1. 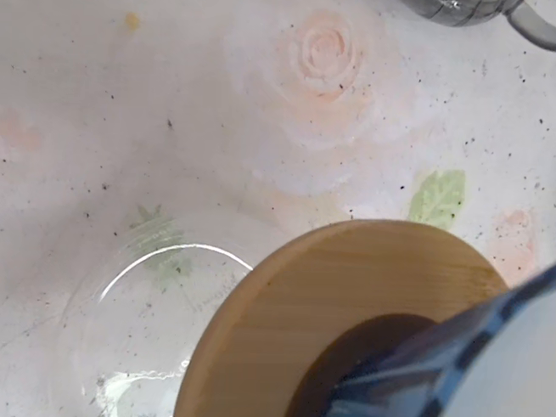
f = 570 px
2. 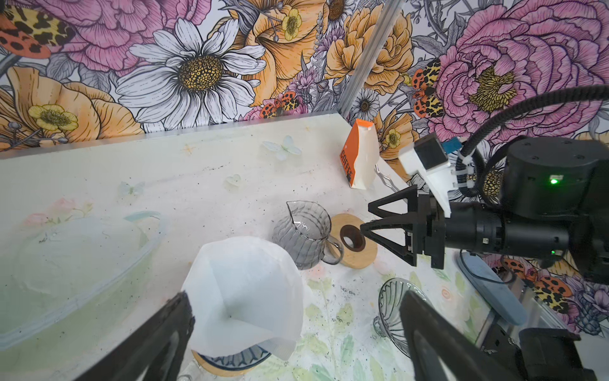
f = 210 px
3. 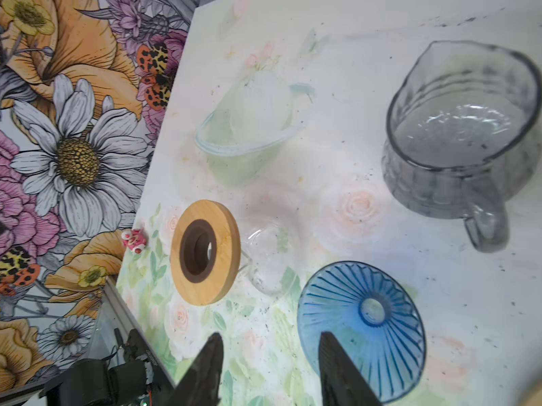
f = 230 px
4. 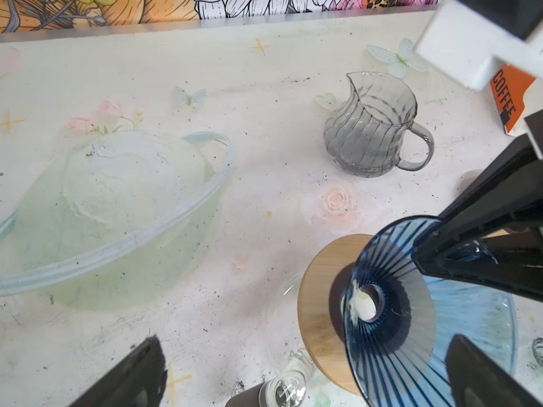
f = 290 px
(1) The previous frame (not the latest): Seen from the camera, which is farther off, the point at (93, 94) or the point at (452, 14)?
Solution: the point at (93, 94)
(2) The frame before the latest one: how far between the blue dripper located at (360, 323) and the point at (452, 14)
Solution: 0.314 metres
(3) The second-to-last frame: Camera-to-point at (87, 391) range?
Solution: 0.334 metres
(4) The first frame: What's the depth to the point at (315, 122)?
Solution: 0.263 metres
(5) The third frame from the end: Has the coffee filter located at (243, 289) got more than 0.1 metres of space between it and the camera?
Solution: yes
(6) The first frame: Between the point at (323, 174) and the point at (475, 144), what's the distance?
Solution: 0.095 metres
